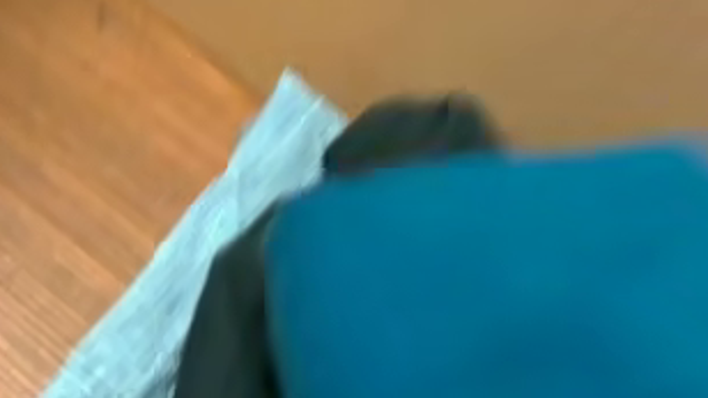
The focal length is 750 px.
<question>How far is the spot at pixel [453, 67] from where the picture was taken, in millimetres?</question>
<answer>It's 294 millimetres away.</answer>
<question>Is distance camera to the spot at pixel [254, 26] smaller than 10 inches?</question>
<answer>No</answer>
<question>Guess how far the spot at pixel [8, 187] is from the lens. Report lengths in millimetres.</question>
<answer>It's about 271 millimetres away.</answer>
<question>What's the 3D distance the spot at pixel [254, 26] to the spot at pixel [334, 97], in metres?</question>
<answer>About 0.049 metres apart.</answer>
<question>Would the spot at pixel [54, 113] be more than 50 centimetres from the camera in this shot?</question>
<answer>No</answer>
